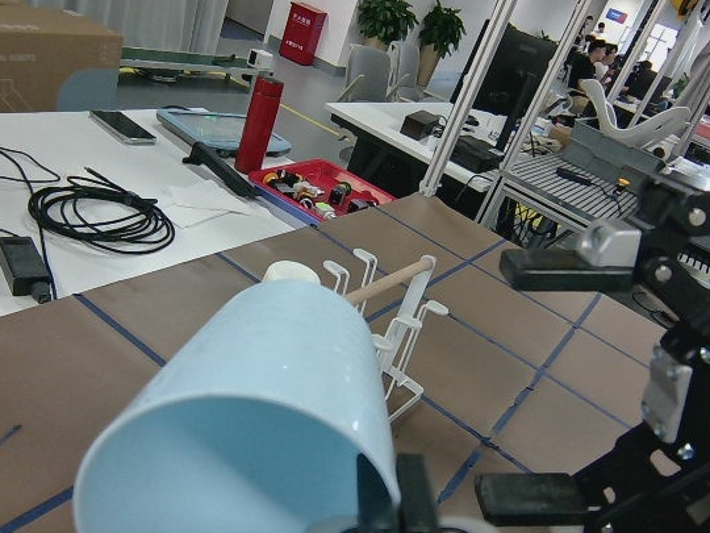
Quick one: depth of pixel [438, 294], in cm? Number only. 105.1
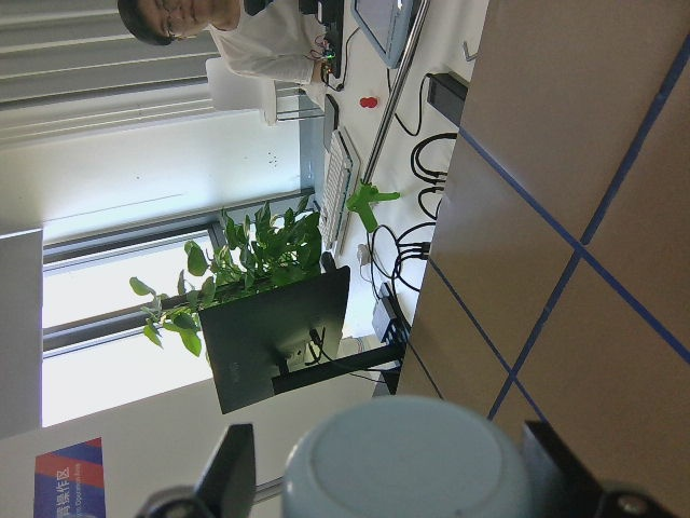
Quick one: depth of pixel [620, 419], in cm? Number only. 51.6
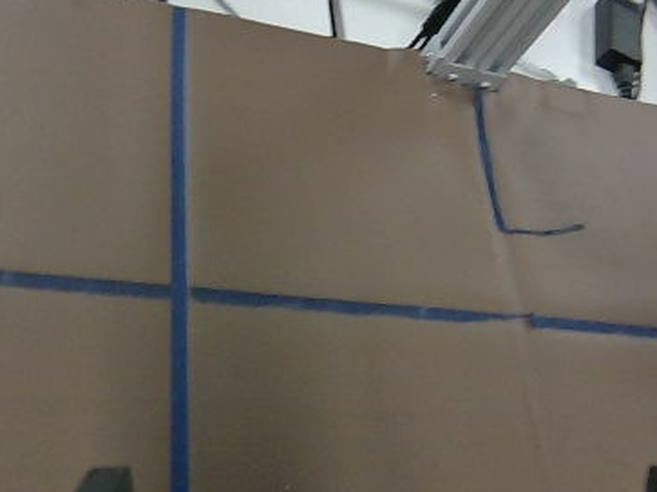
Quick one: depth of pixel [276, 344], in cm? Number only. 49.4
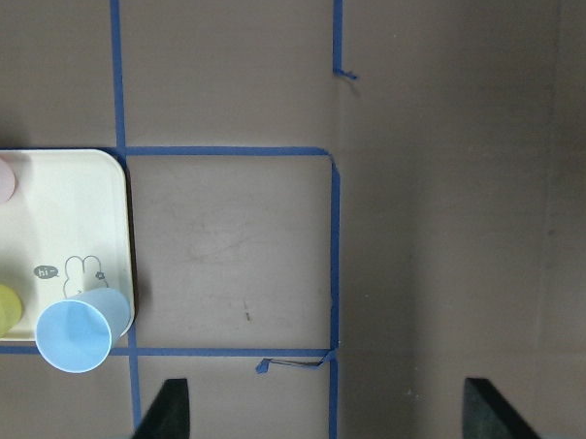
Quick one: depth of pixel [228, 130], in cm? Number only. 50.0
